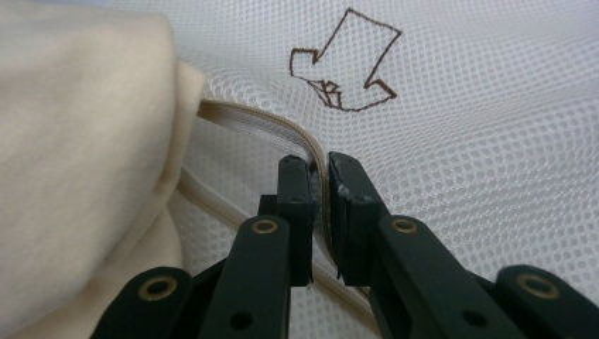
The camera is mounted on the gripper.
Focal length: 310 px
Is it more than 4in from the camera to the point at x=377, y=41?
Yes
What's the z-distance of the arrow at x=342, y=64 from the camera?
7in
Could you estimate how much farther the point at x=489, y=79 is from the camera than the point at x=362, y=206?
3in
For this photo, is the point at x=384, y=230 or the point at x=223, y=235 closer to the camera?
The point at x=384, y=230
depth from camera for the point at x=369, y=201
3in
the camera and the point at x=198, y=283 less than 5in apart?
Yes
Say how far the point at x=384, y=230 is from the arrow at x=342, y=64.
5in
